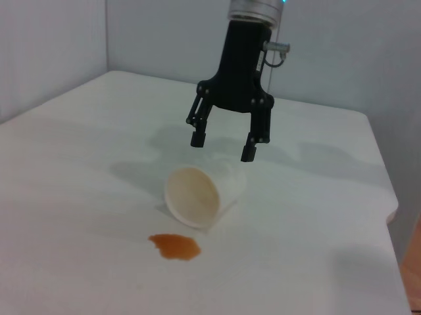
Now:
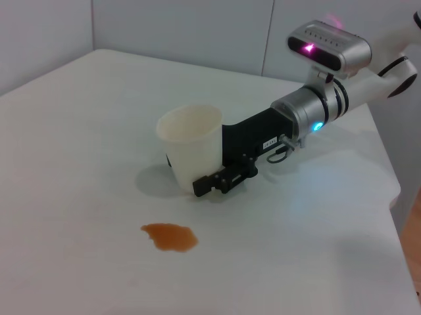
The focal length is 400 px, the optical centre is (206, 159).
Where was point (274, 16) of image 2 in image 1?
[279, 39]
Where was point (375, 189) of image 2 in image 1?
[373, 205]
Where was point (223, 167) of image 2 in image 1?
moved
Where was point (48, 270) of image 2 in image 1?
[62, 275]
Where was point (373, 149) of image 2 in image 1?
[374, 166]
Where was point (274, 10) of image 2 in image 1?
[279, 34]
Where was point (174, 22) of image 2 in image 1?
[184, 45]
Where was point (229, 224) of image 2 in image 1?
[231, 236]
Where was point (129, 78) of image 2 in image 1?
[140, 98]
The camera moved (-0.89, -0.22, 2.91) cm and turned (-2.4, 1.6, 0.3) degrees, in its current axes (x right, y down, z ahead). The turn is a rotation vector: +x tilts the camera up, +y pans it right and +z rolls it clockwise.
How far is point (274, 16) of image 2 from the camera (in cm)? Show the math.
In image 1: (279, 39)
Lens distortion: small
Corrected for the turn = (279, 39) rotated by (2.4, -1.6, -0.3) degrees = (268, 21)
Disparity in x = 268 - 274 = -6 px, too small to triangulate
Depth ≈ 78.2 cm
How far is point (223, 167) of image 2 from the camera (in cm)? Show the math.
In image 1: it moved, so can't triangulate
Depth ≈ 44.5 cm
